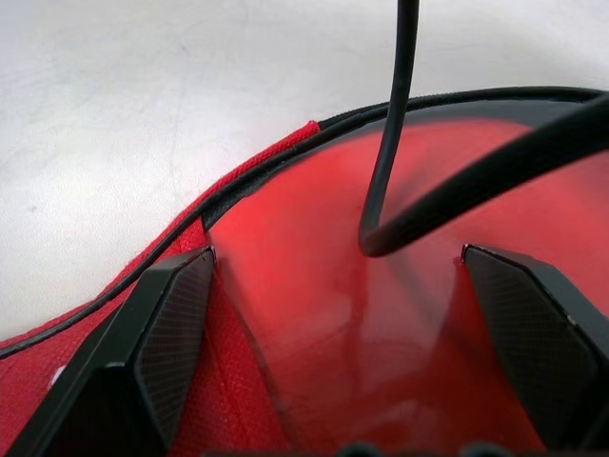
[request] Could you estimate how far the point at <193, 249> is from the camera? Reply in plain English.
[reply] The z-distance from the camera to the point at <193, 249> is 10.0 centimeters.
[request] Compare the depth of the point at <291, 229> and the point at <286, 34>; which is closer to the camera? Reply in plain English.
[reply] Of the point at <291, 229> and the point at <286, 34>, the one in front from the camera's view is the point at <291, 229>.
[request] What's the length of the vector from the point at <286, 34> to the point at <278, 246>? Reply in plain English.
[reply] The 3D distance between the point at <286, 34> and the point at <278, 246> comes to 11.7 centimeters.
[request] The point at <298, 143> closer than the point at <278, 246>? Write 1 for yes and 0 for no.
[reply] 0
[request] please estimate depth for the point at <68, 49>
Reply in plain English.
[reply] The z-distance from the camera to the point at <68, 49> is 16.9 centimeters.
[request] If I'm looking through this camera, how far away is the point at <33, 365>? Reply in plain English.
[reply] Looking through the camera, the point at <33, 365> is about 9.2 centimeters away.
